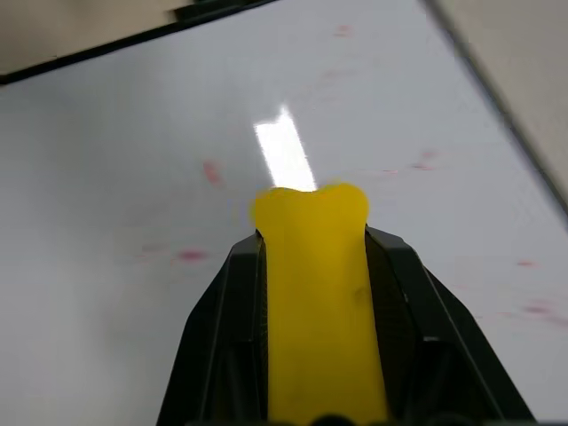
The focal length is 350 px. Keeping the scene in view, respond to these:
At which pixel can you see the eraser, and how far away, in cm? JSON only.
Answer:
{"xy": [314, 302], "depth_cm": 8.1}

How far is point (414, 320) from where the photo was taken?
62mm

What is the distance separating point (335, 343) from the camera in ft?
0.25

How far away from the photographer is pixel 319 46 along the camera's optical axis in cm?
14.2

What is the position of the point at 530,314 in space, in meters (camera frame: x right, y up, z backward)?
(0.082, -0.033, -0.113)

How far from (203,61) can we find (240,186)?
5.5 cm

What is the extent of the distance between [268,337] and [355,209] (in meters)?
0.04

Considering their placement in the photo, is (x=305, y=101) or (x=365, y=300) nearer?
(x=365, y=300)

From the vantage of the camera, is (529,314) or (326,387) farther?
(529,314)

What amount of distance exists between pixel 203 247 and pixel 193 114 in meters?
0.05

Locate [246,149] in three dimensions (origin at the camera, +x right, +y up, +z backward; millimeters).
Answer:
(-12, 24, -130)

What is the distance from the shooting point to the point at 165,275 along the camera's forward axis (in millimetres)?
116

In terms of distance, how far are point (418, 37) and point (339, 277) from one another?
0.11 metres

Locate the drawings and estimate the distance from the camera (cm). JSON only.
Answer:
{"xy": [191, 256], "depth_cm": 11.8}

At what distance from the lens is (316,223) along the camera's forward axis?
0.297 feet

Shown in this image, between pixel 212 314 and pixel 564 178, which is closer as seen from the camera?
pixel 212 314

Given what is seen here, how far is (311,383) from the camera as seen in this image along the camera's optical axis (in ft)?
0.24

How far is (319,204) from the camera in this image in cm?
9.2

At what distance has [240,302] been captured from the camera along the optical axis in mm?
65
